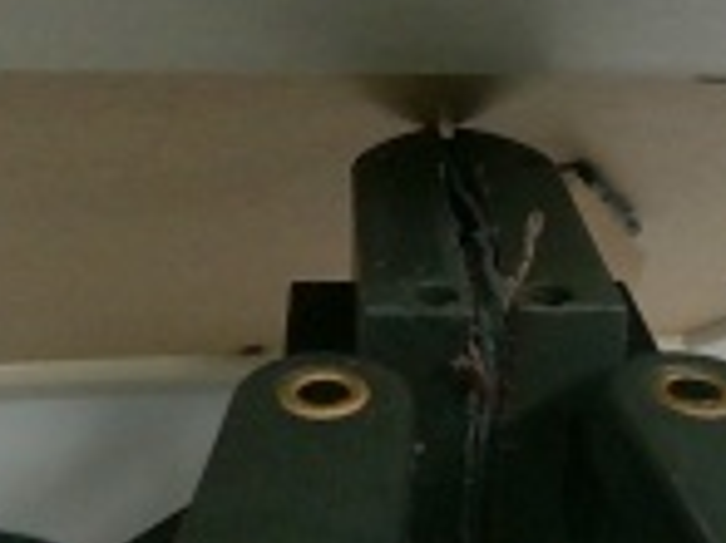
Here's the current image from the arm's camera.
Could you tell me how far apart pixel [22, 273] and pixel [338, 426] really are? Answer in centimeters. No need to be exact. 12 cm.
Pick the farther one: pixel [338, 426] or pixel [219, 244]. Pixel [219, 244].
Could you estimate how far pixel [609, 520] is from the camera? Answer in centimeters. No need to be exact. 8 cm.
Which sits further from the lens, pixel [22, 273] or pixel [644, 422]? Pixel [22, 273].
